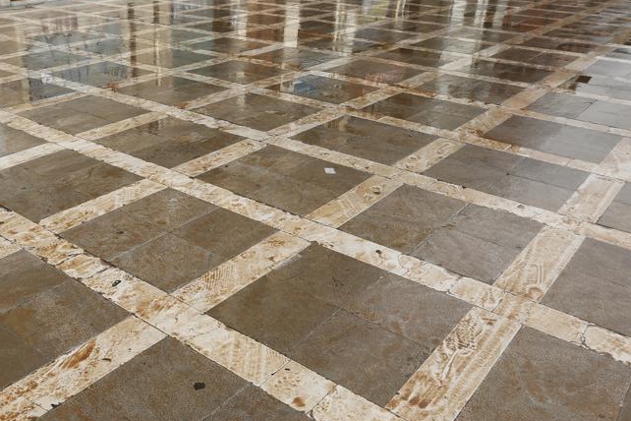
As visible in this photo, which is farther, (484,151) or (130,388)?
(484,151)

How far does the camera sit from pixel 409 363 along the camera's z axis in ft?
10.0

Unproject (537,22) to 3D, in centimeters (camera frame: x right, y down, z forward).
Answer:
(409, -356, 1336)

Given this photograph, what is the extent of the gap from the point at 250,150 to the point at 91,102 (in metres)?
2.13

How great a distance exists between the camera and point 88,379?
268 centimetres

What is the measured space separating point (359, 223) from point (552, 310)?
1297mm

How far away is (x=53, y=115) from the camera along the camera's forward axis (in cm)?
601

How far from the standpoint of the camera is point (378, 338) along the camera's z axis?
3.21m

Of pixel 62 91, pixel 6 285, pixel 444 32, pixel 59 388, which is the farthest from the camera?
pixel 444 32

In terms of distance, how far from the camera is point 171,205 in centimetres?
440

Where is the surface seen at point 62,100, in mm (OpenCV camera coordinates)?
(-2714, -1179, 6498)

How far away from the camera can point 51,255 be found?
361 cm

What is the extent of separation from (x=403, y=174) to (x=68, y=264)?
9.18 ft

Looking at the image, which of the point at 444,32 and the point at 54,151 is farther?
the point at 444,32

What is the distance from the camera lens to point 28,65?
787cm

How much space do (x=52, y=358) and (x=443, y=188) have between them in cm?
328

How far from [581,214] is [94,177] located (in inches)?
139

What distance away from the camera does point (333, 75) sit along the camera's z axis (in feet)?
27.1

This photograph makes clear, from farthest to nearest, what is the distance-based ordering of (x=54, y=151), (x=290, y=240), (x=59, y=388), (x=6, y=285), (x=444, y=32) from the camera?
(x=444, y=32) > (x=54, y=151) > (x=290, y=240) > (x=6, y=285) > (x=59, y=388)

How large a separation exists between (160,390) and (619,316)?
2423 millimetres

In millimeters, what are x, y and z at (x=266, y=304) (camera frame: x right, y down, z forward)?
(-271, 503, 3368)

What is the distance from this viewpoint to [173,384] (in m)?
2.72
